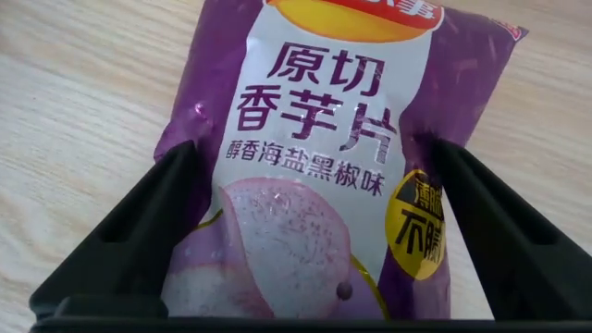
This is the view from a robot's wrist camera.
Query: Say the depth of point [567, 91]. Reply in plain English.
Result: It's about 7.3 inches away.
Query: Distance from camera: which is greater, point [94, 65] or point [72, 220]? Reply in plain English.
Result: Point [94, 65], I'd say.
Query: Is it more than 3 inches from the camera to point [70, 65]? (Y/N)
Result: Y
